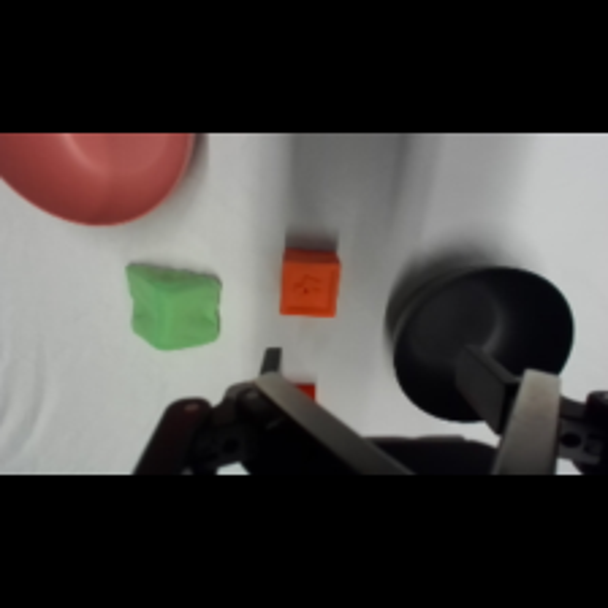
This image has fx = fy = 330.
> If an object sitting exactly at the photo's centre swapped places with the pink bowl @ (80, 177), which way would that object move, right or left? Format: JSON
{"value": "left"}
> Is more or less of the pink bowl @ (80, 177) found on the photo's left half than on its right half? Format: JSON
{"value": "more"}
